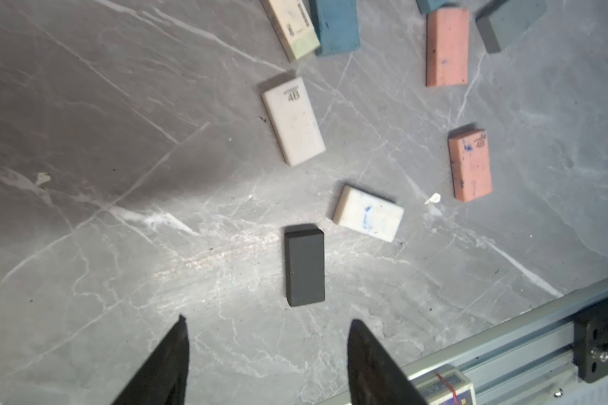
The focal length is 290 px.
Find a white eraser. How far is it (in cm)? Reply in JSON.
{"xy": [286, 102], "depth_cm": 16.5}
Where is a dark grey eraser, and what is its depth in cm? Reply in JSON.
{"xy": [304, 241], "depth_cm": 18.2}
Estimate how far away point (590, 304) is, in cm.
26.8
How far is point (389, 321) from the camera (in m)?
0.219
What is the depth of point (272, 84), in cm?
17.1
